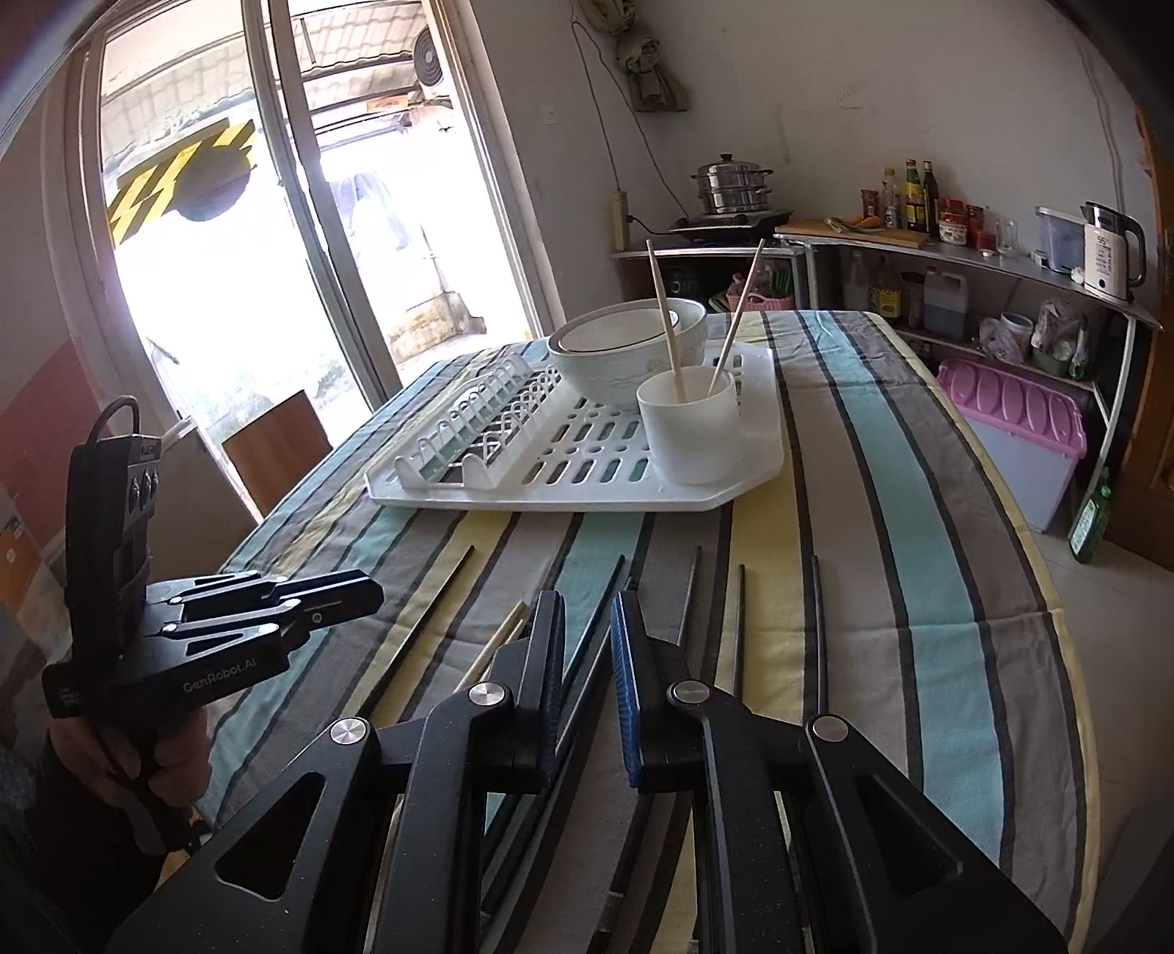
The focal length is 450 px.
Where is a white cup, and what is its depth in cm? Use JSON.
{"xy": [695, 439], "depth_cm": 28.3}
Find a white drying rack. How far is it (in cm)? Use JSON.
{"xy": [519, 439], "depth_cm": 40.9}
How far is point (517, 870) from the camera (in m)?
0.142
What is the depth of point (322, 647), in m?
0.275
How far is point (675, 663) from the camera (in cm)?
9.3
